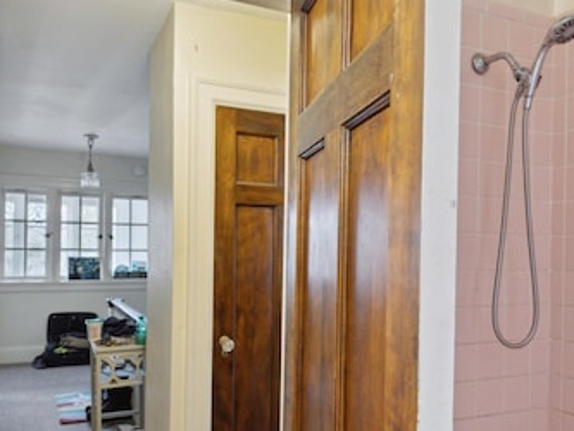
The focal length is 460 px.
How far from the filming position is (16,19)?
2.76m

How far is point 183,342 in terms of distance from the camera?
232 centimetres

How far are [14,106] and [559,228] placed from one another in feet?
14.9

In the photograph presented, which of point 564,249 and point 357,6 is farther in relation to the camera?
point 564,249

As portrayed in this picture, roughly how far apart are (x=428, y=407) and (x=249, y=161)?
6.87 feet

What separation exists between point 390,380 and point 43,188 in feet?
20.9

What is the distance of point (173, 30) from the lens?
8.12 feet

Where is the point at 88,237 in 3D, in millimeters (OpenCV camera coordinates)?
(-2717, 314, 6333)

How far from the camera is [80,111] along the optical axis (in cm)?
450

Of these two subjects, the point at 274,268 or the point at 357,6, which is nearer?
the point at 357,6

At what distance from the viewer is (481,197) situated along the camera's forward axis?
64.5 inches

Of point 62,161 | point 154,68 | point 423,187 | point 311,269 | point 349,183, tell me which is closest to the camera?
point 423,187

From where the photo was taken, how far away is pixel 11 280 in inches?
230

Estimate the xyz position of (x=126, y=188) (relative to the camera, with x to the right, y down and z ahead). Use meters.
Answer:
(-2.26, -0.35, 6.57)

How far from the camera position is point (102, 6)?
8.48 ft

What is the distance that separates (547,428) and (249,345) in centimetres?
142

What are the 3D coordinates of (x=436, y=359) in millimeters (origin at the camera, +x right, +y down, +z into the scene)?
(191, 184, 579)

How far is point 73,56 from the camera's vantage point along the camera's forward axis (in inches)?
128

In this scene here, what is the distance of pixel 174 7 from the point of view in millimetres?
2461

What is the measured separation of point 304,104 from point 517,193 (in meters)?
0.95

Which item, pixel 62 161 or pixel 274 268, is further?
pixel 62 161

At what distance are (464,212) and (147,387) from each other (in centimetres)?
222

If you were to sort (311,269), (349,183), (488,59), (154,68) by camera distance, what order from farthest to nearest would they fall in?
(154,68) → (488,59) → (311,269) → (349,183)
